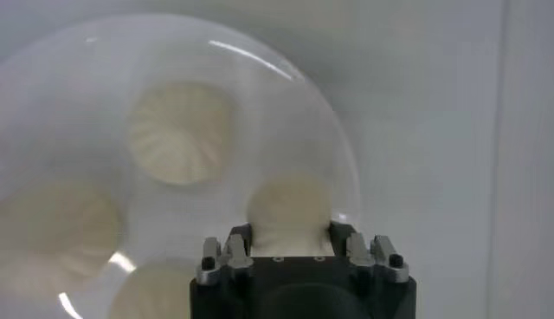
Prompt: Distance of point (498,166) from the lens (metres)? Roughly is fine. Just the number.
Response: 0.34

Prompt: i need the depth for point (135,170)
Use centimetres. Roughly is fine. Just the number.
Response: 23

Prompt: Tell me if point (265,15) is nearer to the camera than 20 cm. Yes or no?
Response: No.

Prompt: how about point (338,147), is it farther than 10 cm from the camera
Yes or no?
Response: Yes.

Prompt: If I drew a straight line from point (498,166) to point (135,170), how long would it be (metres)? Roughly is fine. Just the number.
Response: 0.40

